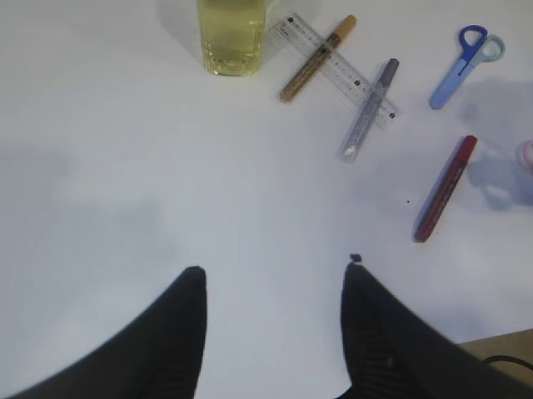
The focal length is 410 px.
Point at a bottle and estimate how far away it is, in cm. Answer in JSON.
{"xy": [231, 24], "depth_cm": 35.6}
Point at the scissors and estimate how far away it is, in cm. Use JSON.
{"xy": [472, 56], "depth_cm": 46.2}
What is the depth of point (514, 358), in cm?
39.1
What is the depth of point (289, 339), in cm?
36.8
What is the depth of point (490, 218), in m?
0.418
